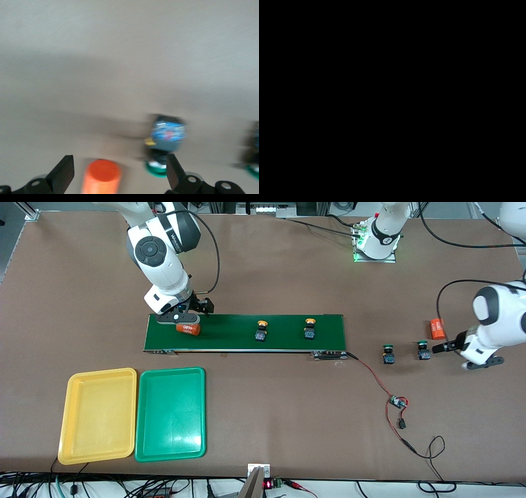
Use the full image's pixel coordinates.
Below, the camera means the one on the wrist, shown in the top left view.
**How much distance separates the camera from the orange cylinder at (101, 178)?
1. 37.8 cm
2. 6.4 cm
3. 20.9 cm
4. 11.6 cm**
3

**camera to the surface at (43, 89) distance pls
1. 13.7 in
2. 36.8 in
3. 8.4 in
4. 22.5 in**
3

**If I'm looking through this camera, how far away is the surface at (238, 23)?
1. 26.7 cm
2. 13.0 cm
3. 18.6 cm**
3

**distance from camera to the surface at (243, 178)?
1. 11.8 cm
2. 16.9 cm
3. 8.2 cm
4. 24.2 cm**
4

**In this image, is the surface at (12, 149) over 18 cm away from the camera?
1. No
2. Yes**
2

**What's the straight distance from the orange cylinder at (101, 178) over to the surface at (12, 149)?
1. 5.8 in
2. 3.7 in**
1

